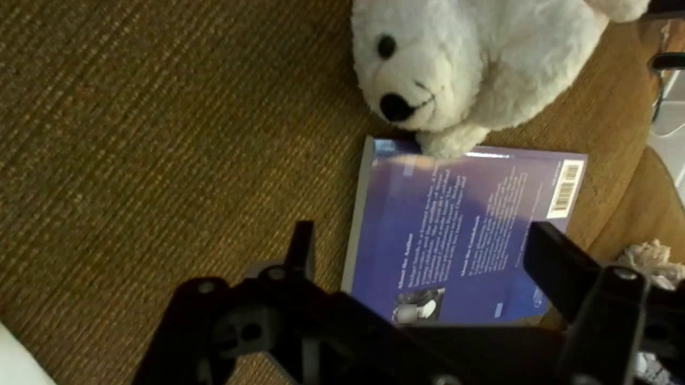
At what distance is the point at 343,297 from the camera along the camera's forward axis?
0.319ft

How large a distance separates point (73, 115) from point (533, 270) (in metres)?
0.194

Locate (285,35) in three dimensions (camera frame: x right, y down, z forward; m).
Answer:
(-0.029, -0.078, 0.192)

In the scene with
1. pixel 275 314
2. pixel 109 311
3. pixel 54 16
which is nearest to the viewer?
pixel 275 314

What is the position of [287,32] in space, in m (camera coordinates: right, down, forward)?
(-0.028, -0.079, 0.192)

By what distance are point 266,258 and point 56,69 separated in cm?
12.6

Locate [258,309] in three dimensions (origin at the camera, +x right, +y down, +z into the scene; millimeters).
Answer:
(-25, 33, 112)

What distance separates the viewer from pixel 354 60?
0.211 meters

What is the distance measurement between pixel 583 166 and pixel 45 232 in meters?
0.377

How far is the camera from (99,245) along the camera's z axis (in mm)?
175

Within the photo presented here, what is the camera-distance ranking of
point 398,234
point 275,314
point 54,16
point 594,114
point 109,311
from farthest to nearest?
1. point 594,114
2. point 398,234
3. point 109,311
4. point 54,16
5. point 275,314

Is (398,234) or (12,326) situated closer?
(12,326)

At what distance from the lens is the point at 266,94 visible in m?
0.194

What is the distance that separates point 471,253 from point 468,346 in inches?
8.62

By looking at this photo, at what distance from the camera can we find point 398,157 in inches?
9.17

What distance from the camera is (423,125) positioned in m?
0.183

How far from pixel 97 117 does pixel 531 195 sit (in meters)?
0.295

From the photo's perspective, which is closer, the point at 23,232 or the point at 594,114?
the point at 23,232

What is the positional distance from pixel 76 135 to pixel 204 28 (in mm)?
70

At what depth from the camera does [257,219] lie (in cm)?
20.7

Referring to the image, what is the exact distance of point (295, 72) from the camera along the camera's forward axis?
0.197 m

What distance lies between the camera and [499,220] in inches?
11.88
